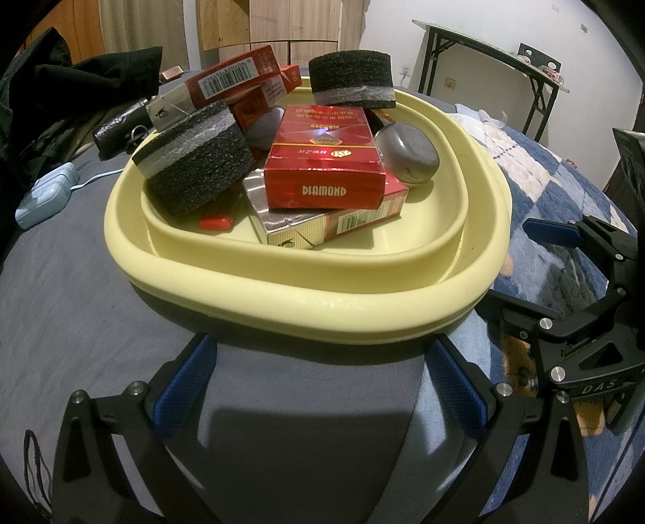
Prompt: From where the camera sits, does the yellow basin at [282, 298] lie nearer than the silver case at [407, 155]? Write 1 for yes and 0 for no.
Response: 1

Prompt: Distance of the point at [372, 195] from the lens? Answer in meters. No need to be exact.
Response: 0.11 m

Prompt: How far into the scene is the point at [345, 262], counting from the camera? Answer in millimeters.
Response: 95 mm

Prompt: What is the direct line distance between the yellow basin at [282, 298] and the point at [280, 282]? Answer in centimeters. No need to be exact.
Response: 3 cm

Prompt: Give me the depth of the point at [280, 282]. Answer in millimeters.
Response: 106 mm

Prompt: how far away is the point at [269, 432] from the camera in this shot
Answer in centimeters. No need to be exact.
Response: 8 cm

